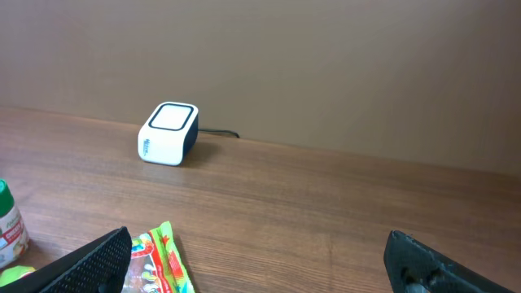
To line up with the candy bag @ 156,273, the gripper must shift left.
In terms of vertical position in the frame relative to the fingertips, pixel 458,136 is further up.
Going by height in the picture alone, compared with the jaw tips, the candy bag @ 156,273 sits lower.
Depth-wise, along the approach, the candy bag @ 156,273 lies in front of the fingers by 11.0 cm.
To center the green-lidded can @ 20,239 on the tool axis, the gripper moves 26.8 cm to the left and 14.7 cm down.
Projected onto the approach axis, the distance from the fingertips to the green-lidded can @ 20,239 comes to 15.0 cm.
